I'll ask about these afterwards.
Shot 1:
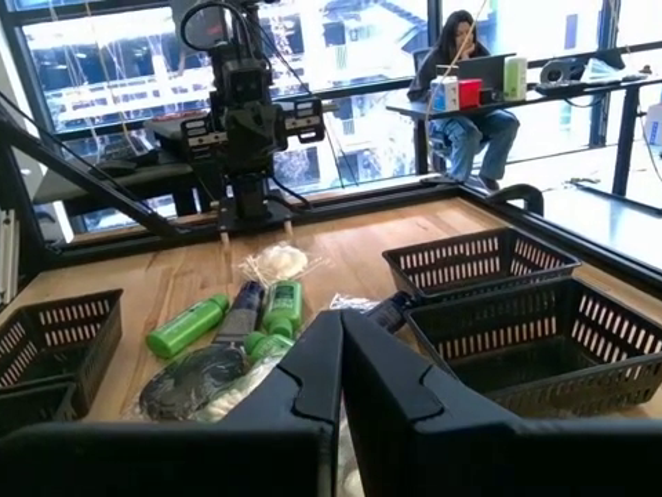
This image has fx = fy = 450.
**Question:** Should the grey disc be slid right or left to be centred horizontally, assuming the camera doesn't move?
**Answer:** Right

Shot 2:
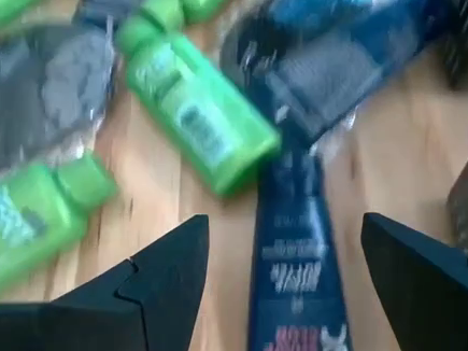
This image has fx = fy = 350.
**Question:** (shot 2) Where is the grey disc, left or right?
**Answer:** Left

